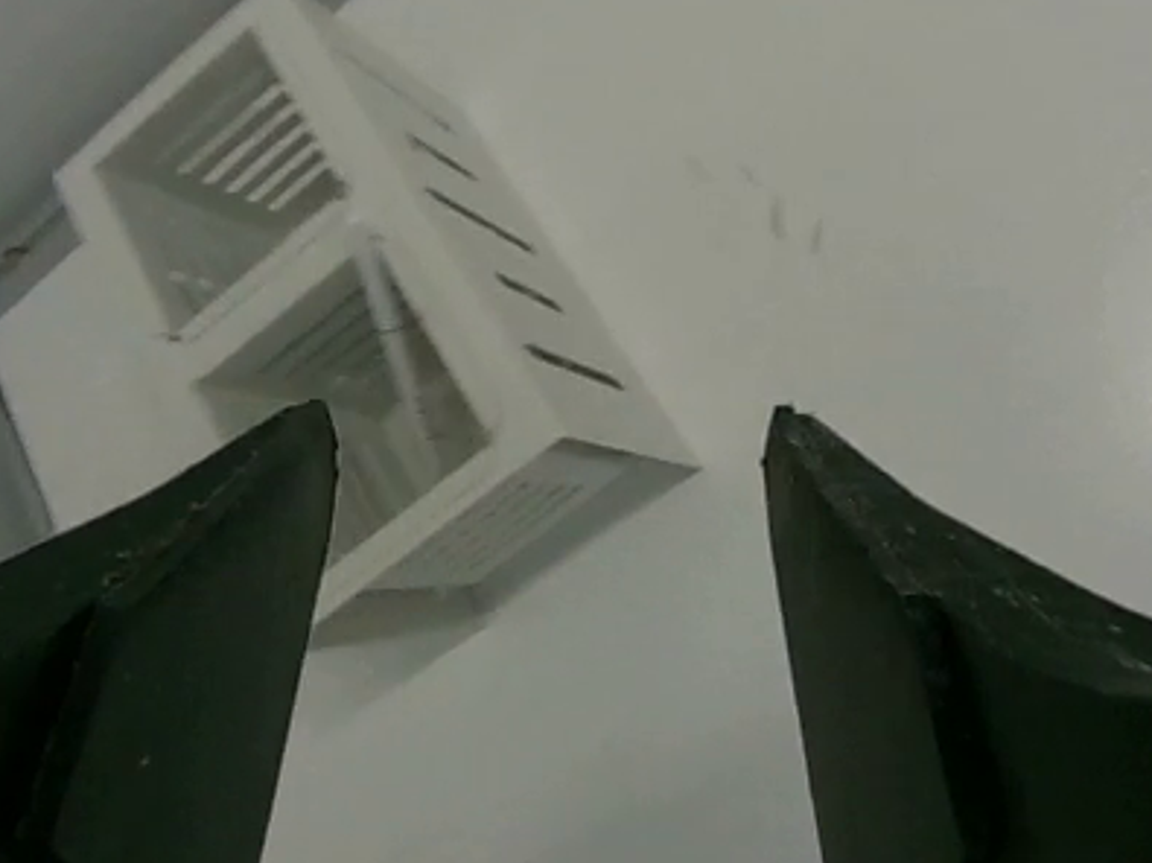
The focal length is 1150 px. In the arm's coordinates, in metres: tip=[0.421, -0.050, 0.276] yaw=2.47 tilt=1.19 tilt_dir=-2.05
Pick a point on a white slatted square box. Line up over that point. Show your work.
White slatted square box: pixel (313, 234)
Spot straight below the gripper: (919, 538)
Gap right in the image ~ -0.146 m
Gap up in the image ~ 0.087 m
Image right, in the arm's axes = (cos(yaw), sin(yaw)) = (cos(2.47), sin(2.47)) = (-0.783, 0.622)
Image up, in the arm's axes = (-sin(yaw), cos(yaw)) = (-0.622, -0.783)
Move = gap right * image right + gap up * image up = -0.146 * (-0.783, 0.622) + 0.087 * (-0.622, -0.783) = (0.060, -0.159) m
New position = tip + move = (0.421, -0.050) + (0.060, -0.159) = (0.481, -0.209) m
Distance to move = sqrt(0.060**2 + (-0.159)**2) = 0.170 m
Lined up before moving (within 0.02 m)? 0.170 >= 0.02, so no
